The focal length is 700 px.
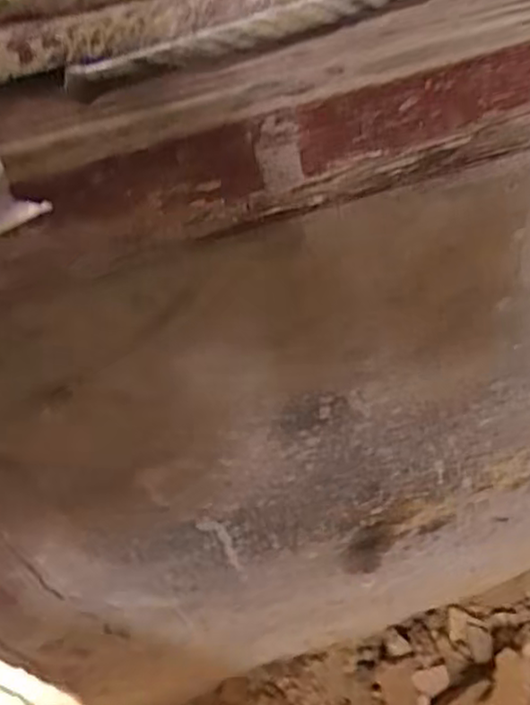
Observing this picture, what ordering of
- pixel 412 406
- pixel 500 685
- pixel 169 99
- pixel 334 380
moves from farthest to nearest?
pixel 500 685 → pixel 412 406 → pixel 334 380 → pixel 169 99

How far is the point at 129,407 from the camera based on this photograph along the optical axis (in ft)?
0.939

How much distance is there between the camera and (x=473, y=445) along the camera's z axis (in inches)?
15.87

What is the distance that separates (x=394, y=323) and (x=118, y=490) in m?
0.147

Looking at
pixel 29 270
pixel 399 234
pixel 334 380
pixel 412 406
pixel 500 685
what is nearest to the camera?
pixel 29 270

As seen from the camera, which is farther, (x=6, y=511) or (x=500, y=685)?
(x=500, y=685)

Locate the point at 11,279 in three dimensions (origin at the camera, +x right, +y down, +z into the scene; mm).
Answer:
(-77, -23, 225)

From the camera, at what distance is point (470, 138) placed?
225 millimetres

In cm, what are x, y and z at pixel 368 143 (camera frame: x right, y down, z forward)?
(3.3, -6.6, 21.7)

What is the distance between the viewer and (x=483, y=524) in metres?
0.497

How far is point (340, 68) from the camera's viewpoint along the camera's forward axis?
0.201 m

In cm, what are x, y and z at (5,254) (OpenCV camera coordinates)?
(-7.6, -3.0, 21.8)

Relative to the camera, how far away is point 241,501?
373 millimetres

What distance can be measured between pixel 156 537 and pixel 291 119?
0.245 m

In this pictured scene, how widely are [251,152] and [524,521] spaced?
40.9 cm

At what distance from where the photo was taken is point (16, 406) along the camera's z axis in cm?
26.8

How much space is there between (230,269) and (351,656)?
0.462 m

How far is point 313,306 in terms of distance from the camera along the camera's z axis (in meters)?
0.265

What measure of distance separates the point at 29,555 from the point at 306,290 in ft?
0.658

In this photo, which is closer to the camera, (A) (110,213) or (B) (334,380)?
(A) (110,213)

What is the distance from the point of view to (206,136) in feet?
0.669

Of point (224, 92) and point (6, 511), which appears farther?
point (6, 511)

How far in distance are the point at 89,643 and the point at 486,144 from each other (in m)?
0.382
